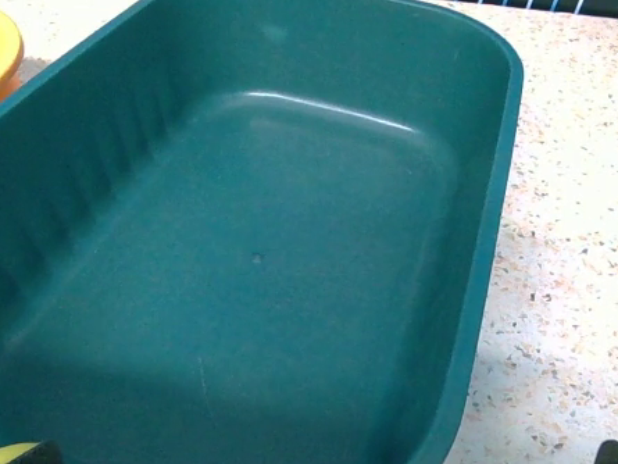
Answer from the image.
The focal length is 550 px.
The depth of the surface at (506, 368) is 19.8 centimeters.
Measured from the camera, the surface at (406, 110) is 28.4 centimeters away.
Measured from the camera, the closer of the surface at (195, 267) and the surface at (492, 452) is the surface at (492, 452).
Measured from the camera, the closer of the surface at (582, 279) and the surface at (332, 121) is the surface at (582, 279).
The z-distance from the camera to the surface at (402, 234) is 23.9 centimeters.
